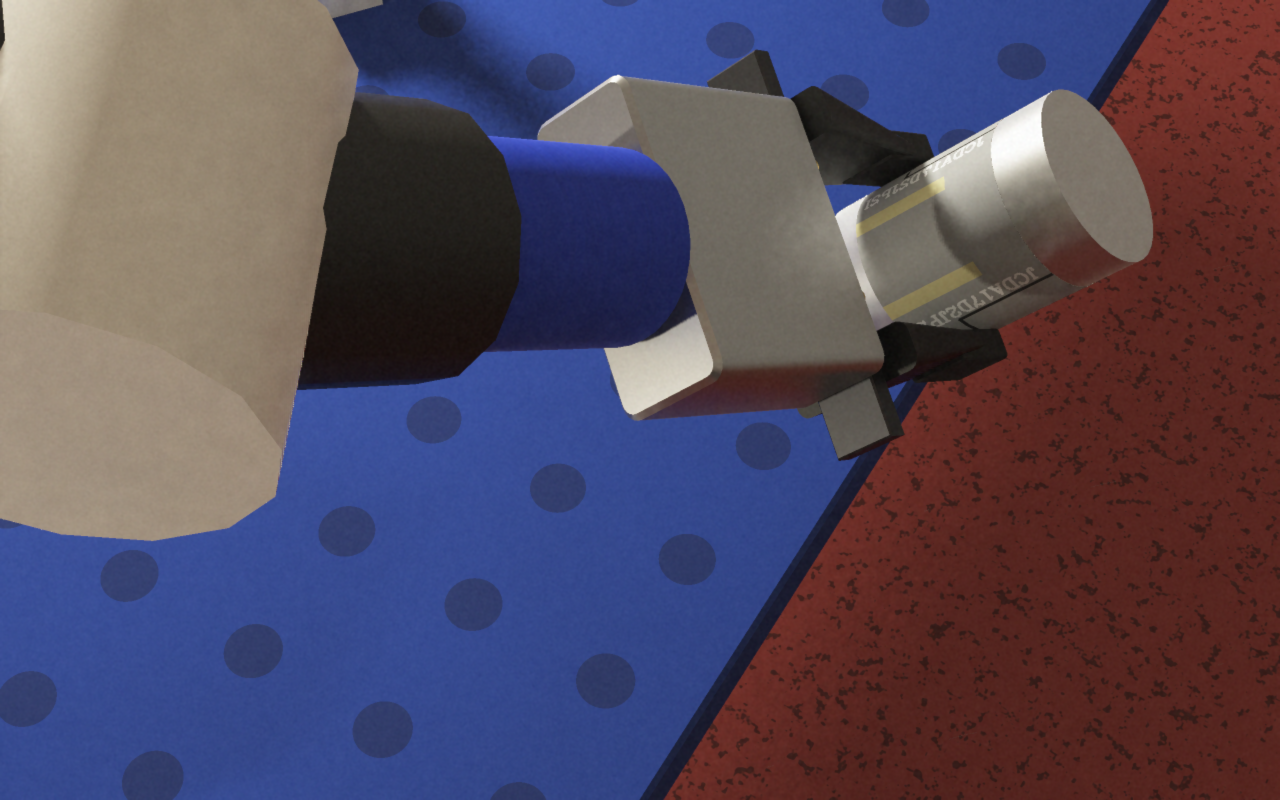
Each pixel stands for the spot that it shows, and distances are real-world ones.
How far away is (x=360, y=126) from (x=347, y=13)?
18.90 inches

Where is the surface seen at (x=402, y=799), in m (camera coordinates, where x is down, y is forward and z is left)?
(0.129, 0.625, 0.077)

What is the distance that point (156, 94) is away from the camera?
0.968ft

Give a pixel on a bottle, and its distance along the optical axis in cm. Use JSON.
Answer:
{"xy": [1001, 221], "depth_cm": 47.9}

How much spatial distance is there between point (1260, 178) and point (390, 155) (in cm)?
162.5

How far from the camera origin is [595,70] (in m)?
0.784

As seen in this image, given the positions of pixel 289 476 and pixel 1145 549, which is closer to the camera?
pixel 289 476

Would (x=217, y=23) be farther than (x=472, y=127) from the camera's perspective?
No

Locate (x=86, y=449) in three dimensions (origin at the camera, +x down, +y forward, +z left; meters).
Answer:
(0.008, 0.304, 0.087)

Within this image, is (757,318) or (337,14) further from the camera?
(337,14)

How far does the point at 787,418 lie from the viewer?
0.700m

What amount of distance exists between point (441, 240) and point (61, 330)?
3.30 inches

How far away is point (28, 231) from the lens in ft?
0.912

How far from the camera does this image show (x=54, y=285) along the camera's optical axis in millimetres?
273

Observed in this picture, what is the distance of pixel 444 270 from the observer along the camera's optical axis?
343mm

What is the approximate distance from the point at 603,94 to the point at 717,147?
3.0 centimetres

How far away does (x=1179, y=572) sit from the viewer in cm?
161.1

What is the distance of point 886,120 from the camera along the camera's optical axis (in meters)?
0.772
